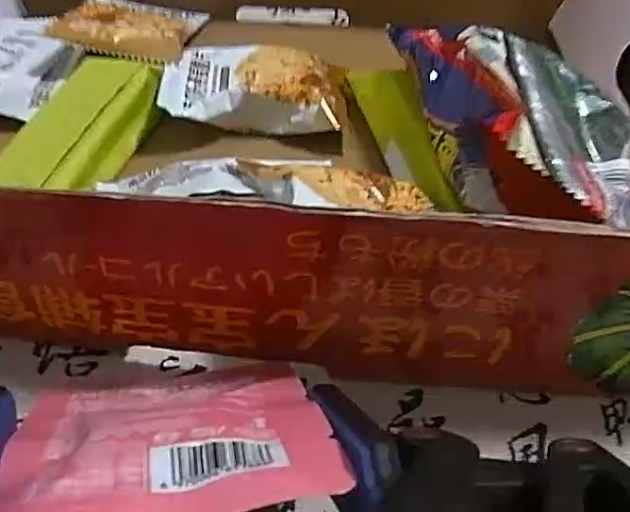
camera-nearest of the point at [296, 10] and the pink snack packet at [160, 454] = pink snack packet at [160, 454]
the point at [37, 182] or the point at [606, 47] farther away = point at [606, 47]
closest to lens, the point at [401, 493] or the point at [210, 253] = point at [401, 493]
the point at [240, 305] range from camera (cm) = 17.9
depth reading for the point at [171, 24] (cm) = 30.3
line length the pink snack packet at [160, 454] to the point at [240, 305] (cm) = 5.7
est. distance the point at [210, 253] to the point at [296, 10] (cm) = 22.7
